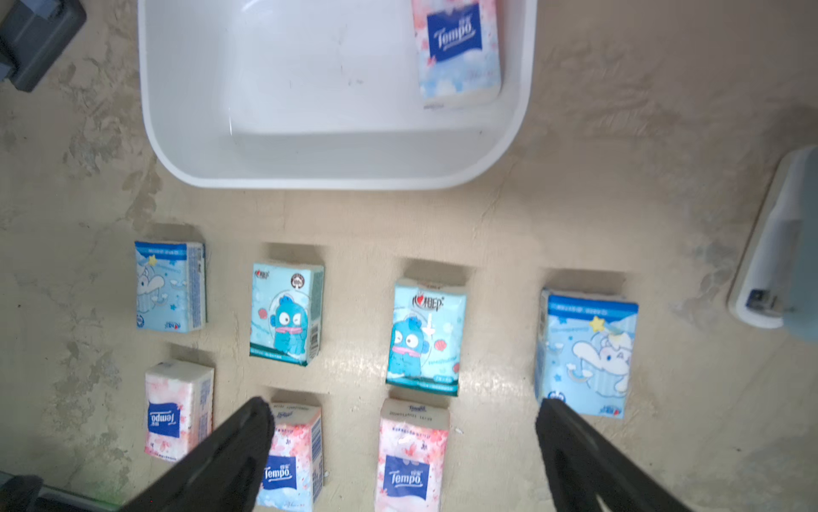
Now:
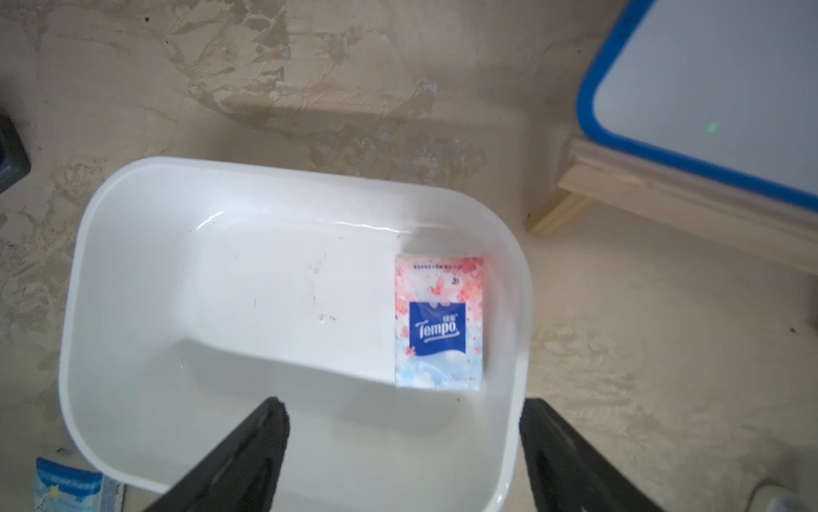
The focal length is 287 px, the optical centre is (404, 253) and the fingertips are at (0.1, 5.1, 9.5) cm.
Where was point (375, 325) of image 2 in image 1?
[399, 76]
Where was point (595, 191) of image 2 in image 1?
out of view
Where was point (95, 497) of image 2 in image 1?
[184, 262]
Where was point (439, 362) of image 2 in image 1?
[458, 64]
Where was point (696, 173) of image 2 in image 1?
out of view
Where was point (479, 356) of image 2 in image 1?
[495, 52]
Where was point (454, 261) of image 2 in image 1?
out of view
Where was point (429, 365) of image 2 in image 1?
[449, 70]
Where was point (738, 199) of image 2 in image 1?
out of view
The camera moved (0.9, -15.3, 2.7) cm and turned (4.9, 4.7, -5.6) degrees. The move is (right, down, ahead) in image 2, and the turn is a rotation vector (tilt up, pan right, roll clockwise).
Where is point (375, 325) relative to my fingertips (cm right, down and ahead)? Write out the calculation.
Same point in image 1: (399, 76)
Lens distortion: small, but non-square pixels can throw off triangulation
Depth by eye ≈ 20.3 cm
Right of the camera ≈ -2.0 cm
Down from the camera ≈ 4.8 cm
Offset = (right, down, depth) - fingertips = (-2.0, 4.8, 20.3) - (0.1, 5.1, 9.5) = (-2.1, -0.3, 10.8) cm
Between the fingers? no
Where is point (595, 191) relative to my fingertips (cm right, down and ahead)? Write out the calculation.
Same point in image 1: out of view, so can't triangulate
Depth by eye ≈ 11.5 cm
Right of the camera ≈ 7.7 cm
Down from the camera ≈ -2.3 cm
Offset = (right, down, depth) - fingertips = (7.7, -2.3, 11.5) - (0.1, 5.1, 9.5) = (7.6, -7.4, 2.0) cm
Between the fingers? no
